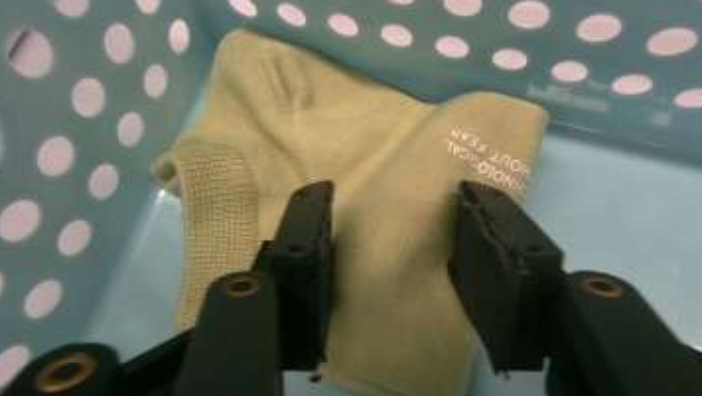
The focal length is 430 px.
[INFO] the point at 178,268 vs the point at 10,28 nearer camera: the point at 10,28
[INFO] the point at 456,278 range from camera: 9 cm
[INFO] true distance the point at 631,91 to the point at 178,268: 13 cm
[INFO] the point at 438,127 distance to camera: 11 cm
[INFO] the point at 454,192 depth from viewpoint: 10 cm
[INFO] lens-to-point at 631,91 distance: 10 cm
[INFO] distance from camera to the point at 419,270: 10 cm
